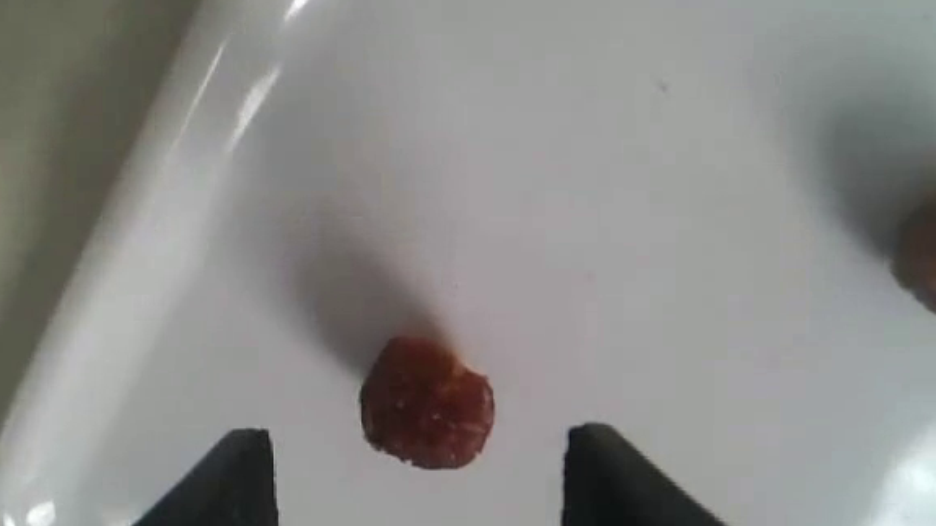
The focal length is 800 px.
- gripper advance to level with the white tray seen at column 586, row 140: 38 mm.
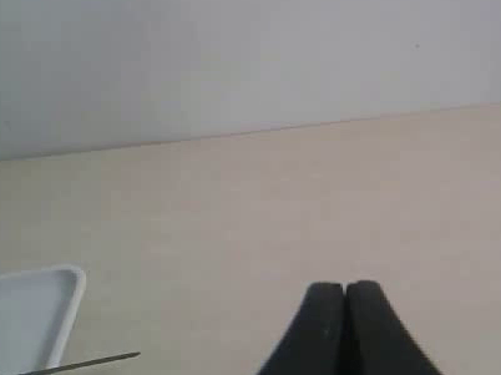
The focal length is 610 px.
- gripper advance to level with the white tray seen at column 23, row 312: 287 mm.
